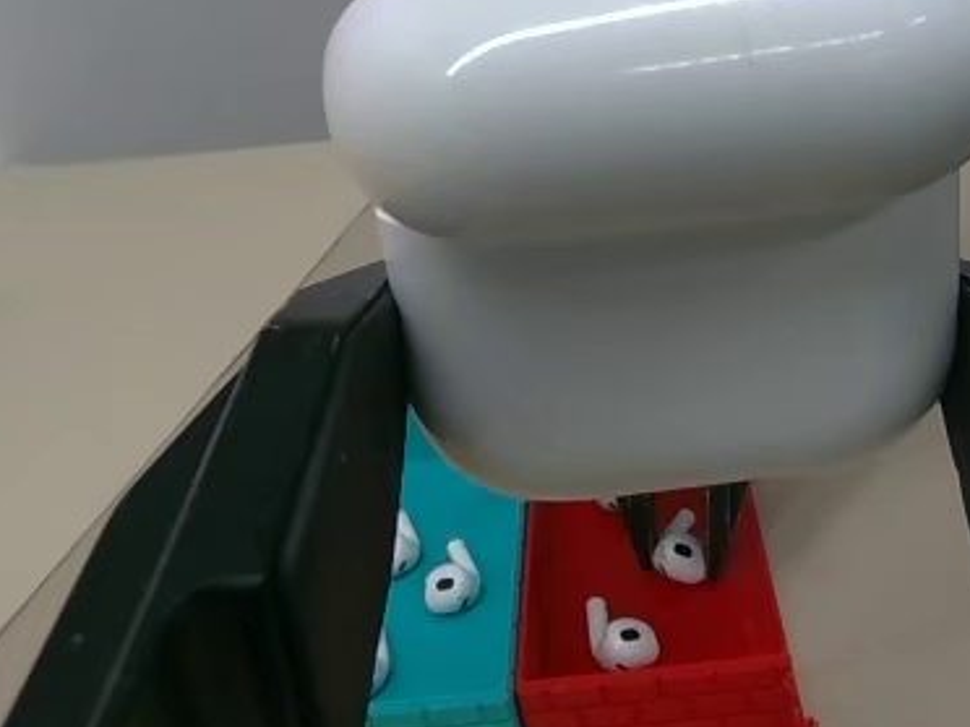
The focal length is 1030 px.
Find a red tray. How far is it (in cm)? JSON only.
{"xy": [718, 699], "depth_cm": 25.5}
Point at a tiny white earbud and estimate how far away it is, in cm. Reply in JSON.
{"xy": [452, 587], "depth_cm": 32.4}
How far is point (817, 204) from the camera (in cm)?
7.9
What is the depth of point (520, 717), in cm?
26.5
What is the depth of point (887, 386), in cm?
9.0
